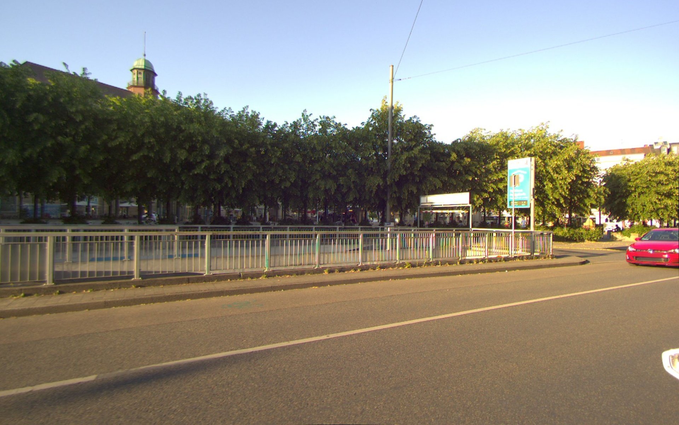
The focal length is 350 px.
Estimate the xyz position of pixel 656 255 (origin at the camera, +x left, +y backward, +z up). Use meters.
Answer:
(-11.37, -12.58, -1.40)

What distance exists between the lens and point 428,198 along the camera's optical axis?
67.5 ft

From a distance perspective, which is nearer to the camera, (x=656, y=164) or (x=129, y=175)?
(x=129, y=175)

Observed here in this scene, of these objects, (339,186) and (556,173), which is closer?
(339,186)

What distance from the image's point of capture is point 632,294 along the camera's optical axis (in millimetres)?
7108

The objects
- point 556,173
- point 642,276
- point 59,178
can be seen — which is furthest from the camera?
point 556,173

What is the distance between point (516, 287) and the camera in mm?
7830

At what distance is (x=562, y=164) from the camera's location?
25.2 metres

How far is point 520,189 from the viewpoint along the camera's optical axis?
14.7 metres

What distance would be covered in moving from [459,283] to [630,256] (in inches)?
370

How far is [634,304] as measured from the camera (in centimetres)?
631

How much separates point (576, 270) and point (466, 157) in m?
12.6

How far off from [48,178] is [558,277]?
1868 centimetres

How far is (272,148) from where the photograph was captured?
64.7 feet

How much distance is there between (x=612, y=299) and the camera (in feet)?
21.8

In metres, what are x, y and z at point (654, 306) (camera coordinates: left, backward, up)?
(-5.44, -6.08, -1.54)

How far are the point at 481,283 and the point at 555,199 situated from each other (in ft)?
71.8

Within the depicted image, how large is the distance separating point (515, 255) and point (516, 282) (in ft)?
17.8

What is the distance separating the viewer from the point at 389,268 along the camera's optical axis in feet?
32.3

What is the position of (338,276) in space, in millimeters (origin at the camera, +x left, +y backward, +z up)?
(91, -8680, -1458)

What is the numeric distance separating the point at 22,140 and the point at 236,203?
9.07 meters

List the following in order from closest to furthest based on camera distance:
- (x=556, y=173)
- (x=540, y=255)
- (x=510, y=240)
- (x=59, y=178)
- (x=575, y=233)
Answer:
(x=510, y=240) → (x=540, y=255) → (x=59, y=178) → (x=556, y=173) → (x=575, y=233)

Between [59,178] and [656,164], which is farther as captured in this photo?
[656,164]
